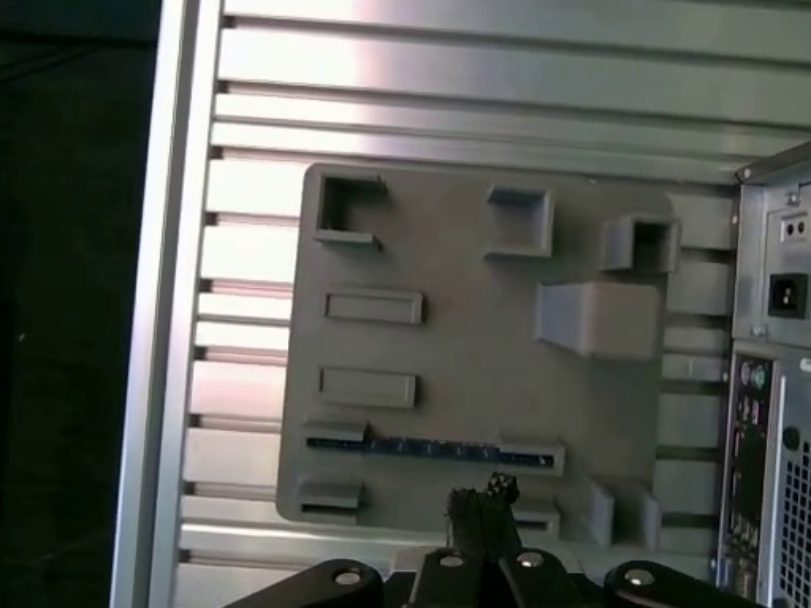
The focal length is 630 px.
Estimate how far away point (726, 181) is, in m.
0.376
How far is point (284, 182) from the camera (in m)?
0.373
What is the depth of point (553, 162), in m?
0.375
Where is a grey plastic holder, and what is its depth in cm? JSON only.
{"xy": [474, 341], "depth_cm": 36.4}
